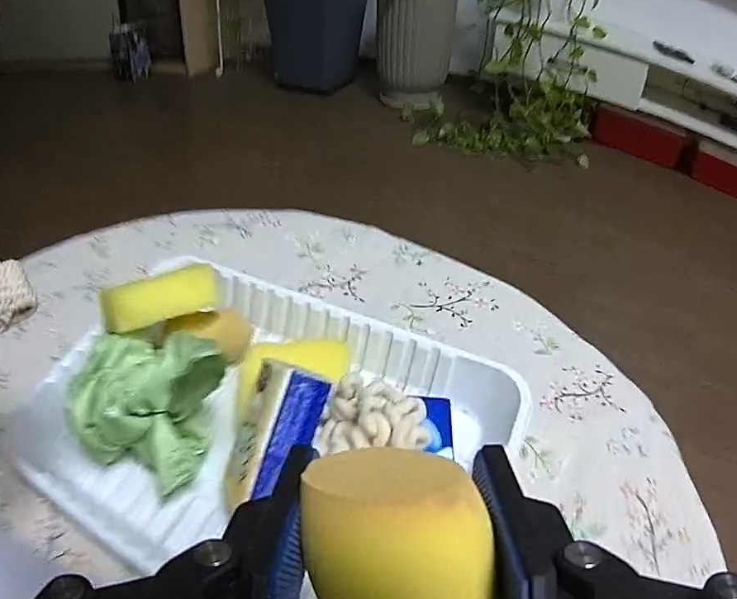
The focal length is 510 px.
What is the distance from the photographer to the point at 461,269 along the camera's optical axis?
0.399m

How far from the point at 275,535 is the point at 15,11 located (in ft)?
12.985

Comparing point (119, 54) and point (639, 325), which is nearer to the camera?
point (639, 325)

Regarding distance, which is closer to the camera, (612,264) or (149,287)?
(149,287)

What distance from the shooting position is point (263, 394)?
22.8 centimetres

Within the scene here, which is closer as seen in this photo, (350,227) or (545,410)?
(545,410)

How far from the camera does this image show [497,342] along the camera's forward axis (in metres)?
0.342

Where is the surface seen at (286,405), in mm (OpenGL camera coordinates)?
(-36, -46, -217)

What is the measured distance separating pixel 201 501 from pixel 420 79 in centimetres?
169.5

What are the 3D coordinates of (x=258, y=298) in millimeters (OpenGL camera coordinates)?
(-76, 1, -342)

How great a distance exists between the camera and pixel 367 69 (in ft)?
6.781

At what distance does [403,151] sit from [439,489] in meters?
1.535

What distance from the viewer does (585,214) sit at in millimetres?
1313

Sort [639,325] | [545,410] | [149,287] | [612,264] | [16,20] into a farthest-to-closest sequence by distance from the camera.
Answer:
[16,20] > [612,264] > [639,325] > [545,410] > [149,287]

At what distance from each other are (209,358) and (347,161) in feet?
4.361

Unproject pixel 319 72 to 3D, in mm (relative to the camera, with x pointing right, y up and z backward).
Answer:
(-195, 871, -1802)

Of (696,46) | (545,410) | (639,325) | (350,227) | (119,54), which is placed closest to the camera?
(545,410)

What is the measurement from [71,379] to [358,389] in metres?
0.195

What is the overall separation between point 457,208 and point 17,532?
123.1 centimetres

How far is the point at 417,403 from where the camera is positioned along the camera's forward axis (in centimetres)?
22.7

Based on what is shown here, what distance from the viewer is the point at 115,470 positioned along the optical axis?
0.866ft

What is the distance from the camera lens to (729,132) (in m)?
1.328

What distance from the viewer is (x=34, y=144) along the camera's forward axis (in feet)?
5.790
